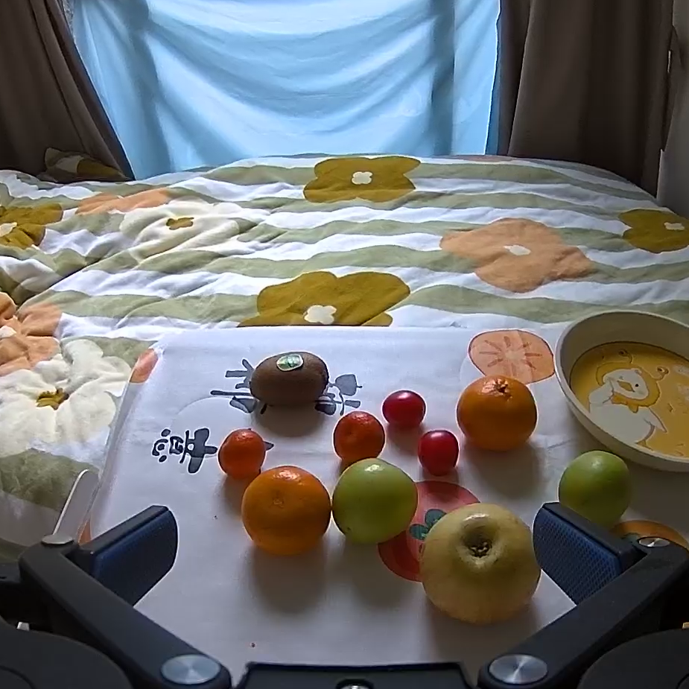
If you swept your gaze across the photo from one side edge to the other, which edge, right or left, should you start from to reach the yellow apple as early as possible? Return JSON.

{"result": "right"}

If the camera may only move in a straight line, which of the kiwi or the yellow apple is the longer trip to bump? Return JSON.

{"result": "the kiwi"}

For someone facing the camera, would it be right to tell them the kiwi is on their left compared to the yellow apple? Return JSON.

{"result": "no"}

